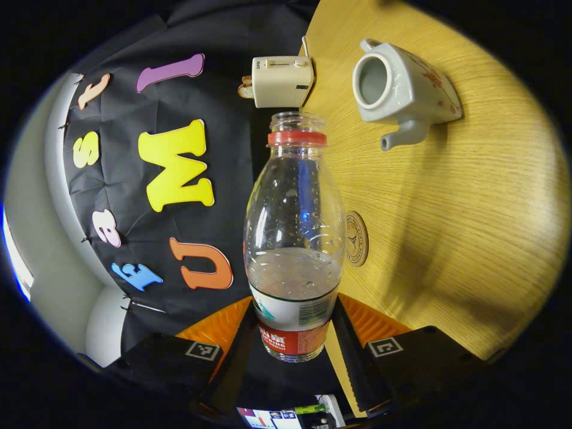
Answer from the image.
Of the spot at x=320, y=276 and the spot at x=162, y=180, which has the smaller depth? -> The spot at x=320, y=276 is in front.
How far are the spot at x=384, y=333 and the spot at x=148, y=302 from each other? -> I get 126.5 cm.
Determine whether the spot at x=339, y=316 is positioned farther from the camera than the spot at x=303, y=190. (yes/no) -> Yes.
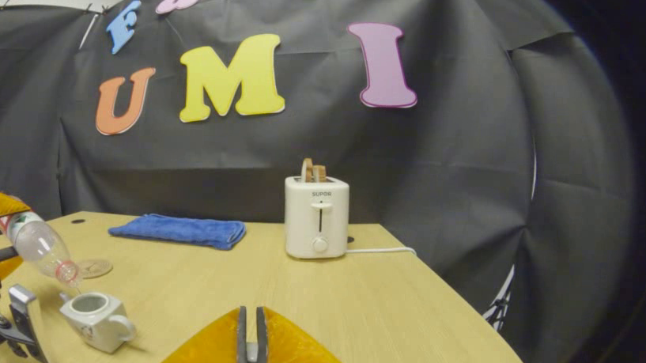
How far are the spot at x=419, y=64 and the spot at x=237, y=291 from each other? -> I get 71.0 cm.
Determine whether the spot at x=159, y=44 is positioned farther from the camera than the spot at x=237, y=291. (yes/no) -> Yes.
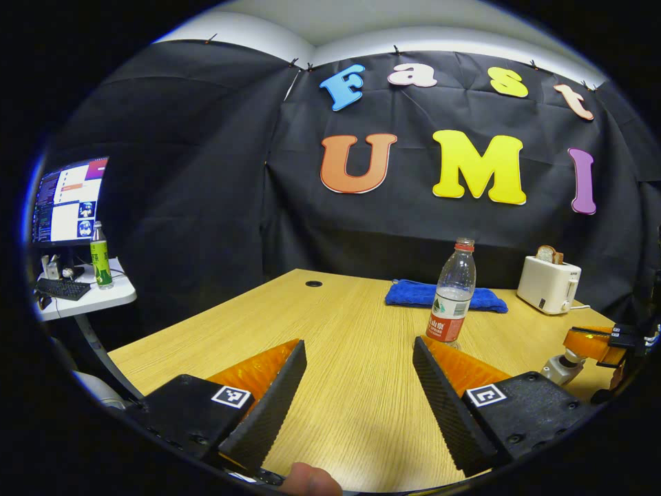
How far are the spot at x=341, y=153 and the spot at x=252, y=366 from each other? -> I get 80.0 cm.
Determine whether the spot at x=266, y=133 is positioned farther from the camera than the spot at x=373, y=202. (yes/no) -> Yes.
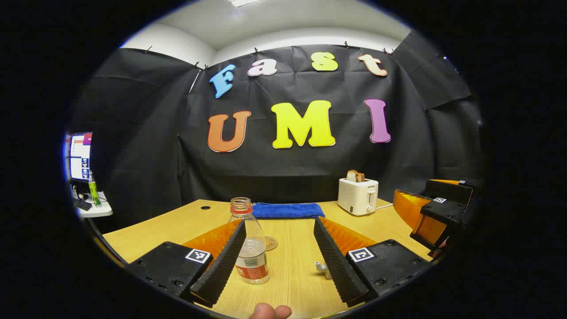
How far are the spot at x=203, y=120 and the spot at x=333, y=156 from each other? -> I get 82.6 cm.
Determine whether the spot at x=309, y=252 is positioned farther from the camera than the spot at x=374, y=246. (yes/no) -> Yes.
